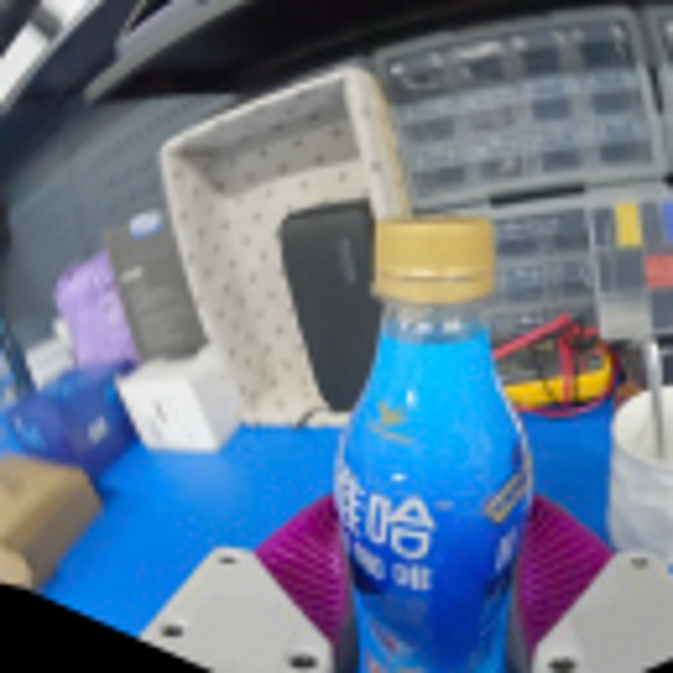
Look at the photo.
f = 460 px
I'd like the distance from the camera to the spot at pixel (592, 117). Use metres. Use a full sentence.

Looking through the camera, the spot at pixel (592, 117) is about 0.349 m away.

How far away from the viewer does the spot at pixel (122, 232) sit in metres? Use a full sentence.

The spot at pixel (122, 232) appears at a camera distance of 0.561 m.

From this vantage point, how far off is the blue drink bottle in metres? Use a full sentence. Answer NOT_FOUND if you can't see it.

The blue drink bottle has a depth from the camera of 0.094 m.

